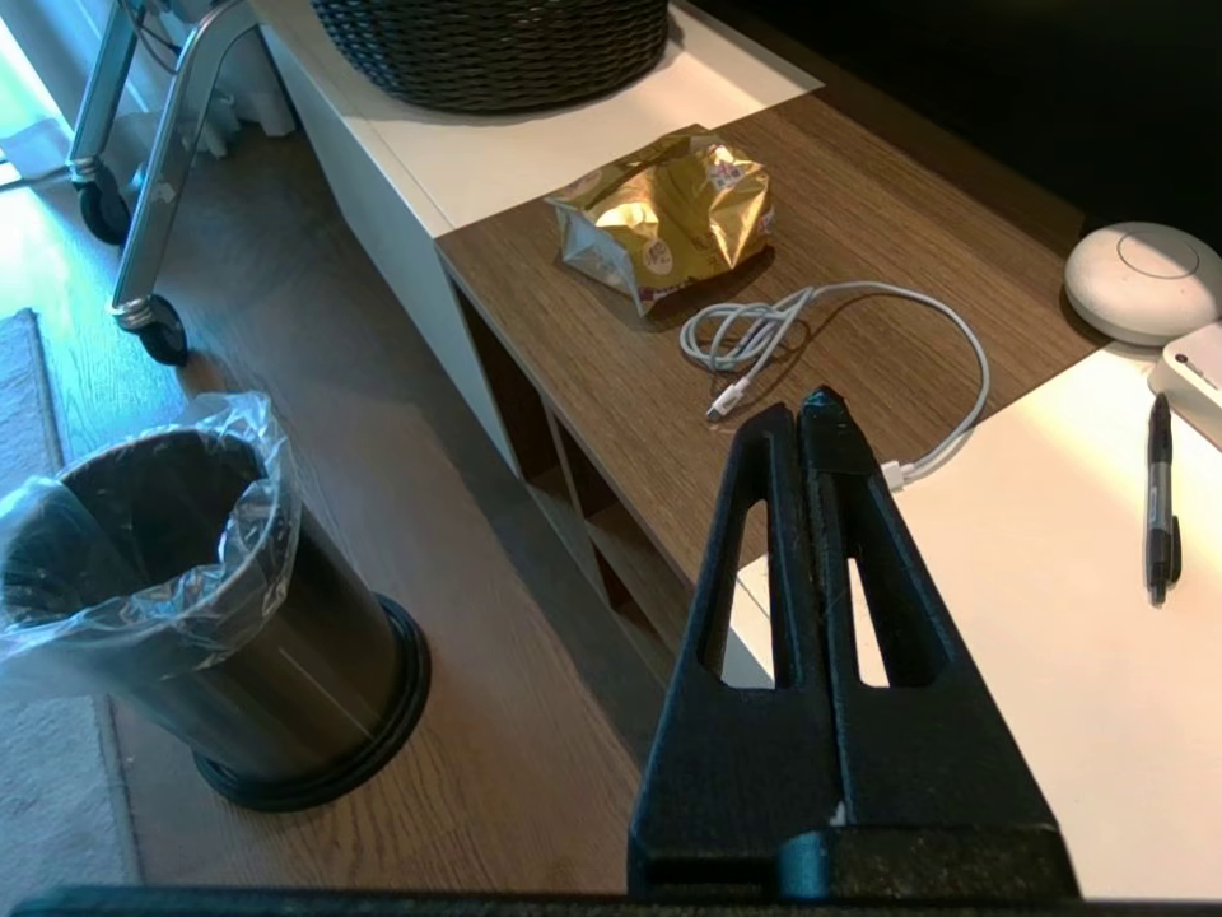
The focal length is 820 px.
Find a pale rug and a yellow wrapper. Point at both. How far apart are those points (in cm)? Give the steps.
Pale rug: pixel (18, 836), depth ≈ 74.9 cm
Yellow wrapper: pixel (668, 212), depth ≈ 53.8 cm
Offset across the image ≈ 79.9 cm
Depth offset = 74.9 - 53.8 = 21.1 cm
Total distance = √(offset across the image² + depth offset²) = √(79.9² + 21.1²) = 82.6 cm
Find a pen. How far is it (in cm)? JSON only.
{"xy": [1161, 447], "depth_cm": 47.0}
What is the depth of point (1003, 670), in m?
0.397
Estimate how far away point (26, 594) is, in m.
0.576
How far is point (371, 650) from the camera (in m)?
0.763
